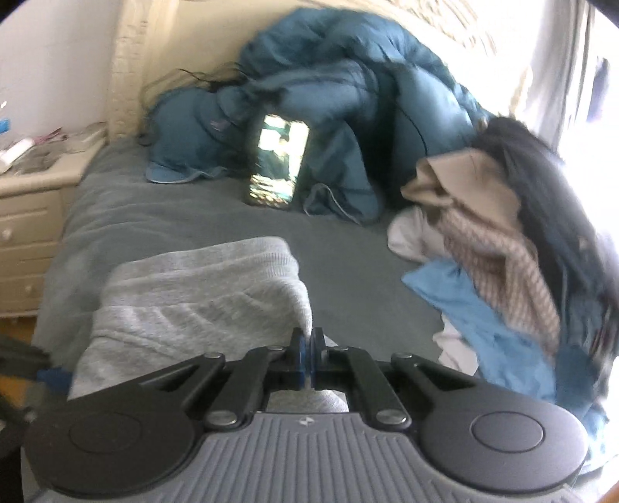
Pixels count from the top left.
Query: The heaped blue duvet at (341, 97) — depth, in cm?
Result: Approximately 44 cm.
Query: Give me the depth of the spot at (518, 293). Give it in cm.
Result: Depth: 32 cm.
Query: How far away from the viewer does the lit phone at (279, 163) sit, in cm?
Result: Its depth is about 45 cm.
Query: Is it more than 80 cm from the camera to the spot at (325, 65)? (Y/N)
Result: N
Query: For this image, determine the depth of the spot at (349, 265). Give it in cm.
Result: Depth: 38 cm.
